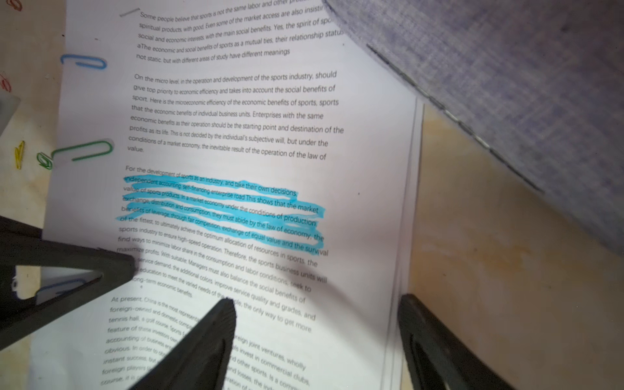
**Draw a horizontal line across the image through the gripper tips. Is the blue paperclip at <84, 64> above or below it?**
above

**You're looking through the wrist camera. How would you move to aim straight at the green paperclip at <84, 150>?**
left 18.1 cm, up 3.9 cm

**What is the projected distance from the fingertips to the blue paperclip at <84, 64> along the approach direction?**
approx. 13.0 cm

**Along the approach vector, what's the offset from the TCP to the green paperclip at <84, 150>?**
approx. 10.2 cm

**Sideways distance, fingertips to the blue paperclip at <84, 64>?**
left 18.2 cm

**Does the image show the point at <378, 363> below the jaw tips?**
yes

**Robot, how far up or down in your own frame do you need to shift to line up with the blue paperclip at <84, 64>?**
up 9.5 cm

